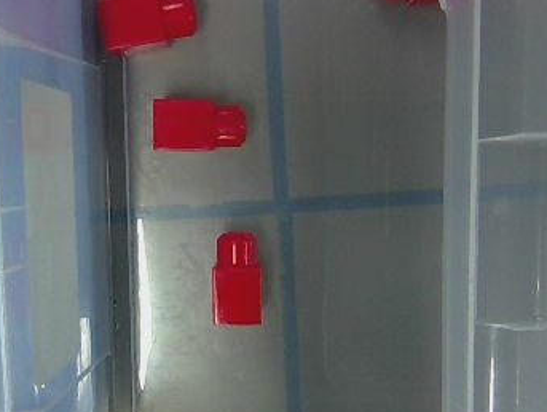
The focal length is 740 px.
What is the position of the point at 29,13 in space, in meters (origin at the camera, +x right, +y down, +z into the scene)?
(-0.119, -0.093, 0.358)

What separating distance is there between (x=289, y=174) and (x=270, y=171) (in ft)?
0.042

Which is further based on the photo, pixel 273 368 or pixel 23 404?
pixel 273 368

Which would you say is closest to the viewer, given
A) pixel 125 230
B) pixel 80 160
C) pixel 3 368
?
pixel 3 368

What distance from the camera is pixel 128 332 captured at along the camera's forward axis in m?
0.492

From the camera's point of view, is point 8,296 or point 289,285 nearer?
point 8,296

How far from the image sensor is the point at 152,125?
1.589ft

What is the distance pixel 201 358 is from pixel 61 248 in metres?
0.147

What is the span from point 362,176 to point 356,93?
0.054 m

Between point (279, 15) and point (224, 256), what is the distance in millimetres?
158

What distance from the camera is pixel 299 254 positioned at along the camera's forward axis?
0.496 m

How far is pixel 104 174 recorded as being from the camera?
479 millimetres

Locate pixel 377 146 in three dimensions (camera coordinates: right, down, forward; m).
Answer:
(0.067, -0.039, 0.495)

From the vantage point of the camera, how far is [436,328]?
50.5 centimetres

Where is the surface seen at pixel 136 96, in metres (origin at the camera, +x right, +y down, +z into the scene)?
(-0.089, -0.071, 0.482)

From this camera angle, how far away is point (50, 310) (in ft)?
1.228

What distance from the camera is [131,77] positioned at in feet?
1.578

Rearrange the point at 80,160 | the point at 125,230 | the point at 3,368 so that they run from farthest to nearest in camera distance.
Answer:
the point at 125,230, the point at 80,160, the point at 3,368

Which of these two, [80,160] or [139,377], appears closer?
[80,160]

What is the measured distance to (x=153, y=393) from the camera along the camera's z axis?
495 millimetres

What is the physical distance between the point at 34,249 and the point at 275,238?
184mm

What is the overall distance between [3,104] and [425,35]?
281 millimetres

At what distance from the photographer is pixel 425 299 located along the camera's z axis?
50.4cm
